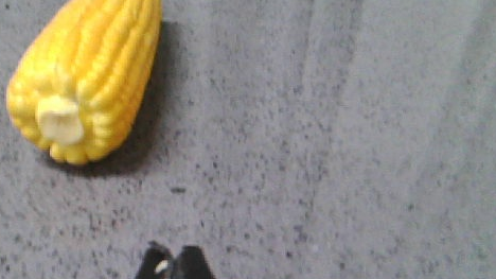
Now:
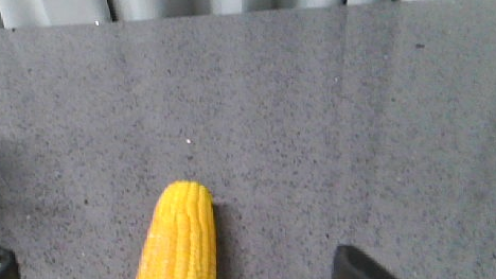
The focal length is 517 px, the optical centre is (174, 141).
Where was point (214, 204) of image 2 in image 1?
[163, 21]
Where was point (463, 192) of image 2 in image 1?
[449, 33]
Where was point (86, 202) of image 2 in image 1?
[7, 7]
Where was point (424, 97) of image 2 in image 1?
out of view
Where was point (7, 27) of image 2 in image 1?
out of view
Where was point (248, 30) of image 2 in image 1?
out of view
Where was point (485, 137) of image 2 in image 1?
[473, 0]
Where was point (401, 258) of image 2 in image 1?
[377, 72]
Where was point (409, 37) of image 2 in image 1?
out of view
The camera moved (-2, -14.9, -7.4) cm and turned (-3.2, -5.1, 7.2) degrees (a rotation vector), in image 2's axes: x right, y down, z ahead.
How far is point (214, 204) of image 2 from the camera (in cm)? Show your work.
Same point in image 1: (163, 21)
Lens distortion: small
Without the rotation = (163, 21) rotated by (3.2, 5.1, -7.2) degrees = (192, -10)
Disparity in y = -10 - 204 = -214 px
Pixels from centre = -10 - 141 = -151 px
Depth = (focal length * move down - pixels from centre * move ahead) / disparity = (517 * (-14.9) - (-151) * (-7.4)) / (-214) = (-7703.3 - 1117.4) / (-214) = -8820.7 / (-214) = 41.2 cm
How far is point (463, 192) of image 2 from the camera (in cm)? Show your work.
Same point in image 1: (449, 33)
Lens distortion: small
Without the rotation = (449, 33) rotated by (3.2, 5.1, -7.2) degrees = (497, -43)
Disparity in y = -43 - 192 = -235 px
Pixels from centre = -43 - 141 = -184 px
Depth = (focal length * move down - pixels from centre * move ahead) / disparity = (517 * (-14.9) - (-184) * (-7.4)) / (-235) = (-7703.3 - 1361.6) / (-235) = -9064.9 / (-235) = 38.6 cm
